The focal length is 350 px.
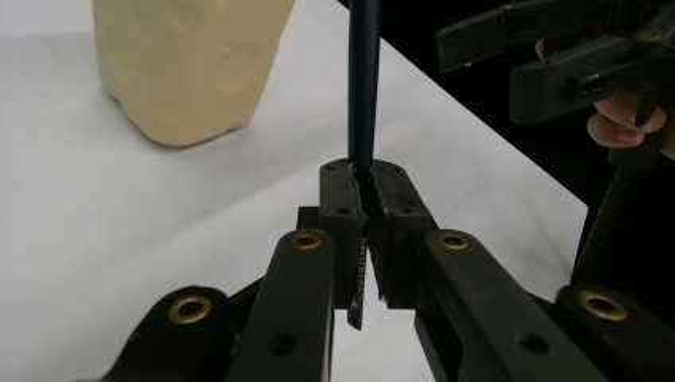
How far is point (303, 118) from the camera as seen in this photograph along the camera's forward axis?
0.304m

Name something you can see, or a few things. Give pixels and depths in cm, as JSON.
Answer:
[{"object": "dark pencil", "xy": [363, 96], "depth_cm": 9.0}]

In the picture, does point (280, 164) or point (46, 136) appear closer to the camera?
point (46, 136)

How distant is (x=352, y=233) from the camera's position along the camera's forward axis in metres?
0.083

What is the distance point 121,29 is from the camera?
0.584ft

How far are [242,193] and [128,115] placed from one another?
0.086m

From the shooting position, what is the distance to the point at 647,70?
5.07 inches

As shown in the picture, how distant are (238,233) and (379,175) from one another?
0.423ft

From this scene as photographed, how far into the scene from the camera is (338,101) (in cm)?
34.6

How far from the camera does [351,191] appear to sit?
93mm

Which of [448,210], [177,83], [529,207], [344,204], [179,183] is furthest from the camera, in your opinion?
[529,207]

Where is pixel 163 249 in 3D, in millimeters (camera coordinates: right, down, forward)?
(-92, 30, 181)

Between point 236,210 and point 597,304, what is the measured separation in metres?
0.189

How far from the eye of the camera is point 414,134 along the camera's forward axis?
37.0cm

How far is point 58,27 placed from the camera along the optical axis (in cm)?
24.6

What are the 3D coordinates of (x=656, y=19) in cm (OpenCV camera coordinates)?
(13.4, -7.2, 14.5)

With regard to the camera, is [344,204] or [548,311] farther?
[344,204]

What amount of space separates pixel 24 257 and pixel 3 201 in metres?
0.032
